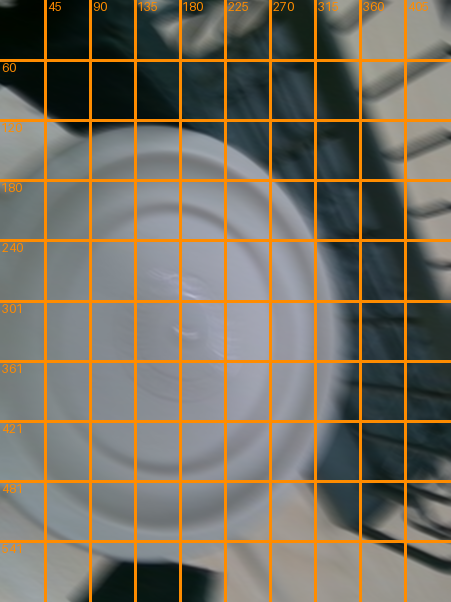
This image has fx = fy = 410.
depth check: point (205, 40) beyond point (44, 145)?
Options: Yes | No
Yes

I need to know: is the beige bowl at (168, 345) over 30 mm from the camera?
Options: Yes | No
Yes

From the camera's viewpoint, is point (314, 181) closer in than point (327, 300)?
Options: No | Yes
No

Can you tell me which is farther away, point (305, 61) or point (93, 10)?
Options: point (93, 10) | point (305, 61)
point (305, 61)

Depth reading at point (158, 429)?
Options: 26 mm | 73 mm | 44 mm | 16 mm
73 mm

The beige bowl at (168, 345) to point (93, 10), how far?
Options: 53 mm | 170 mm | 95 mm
53 mm

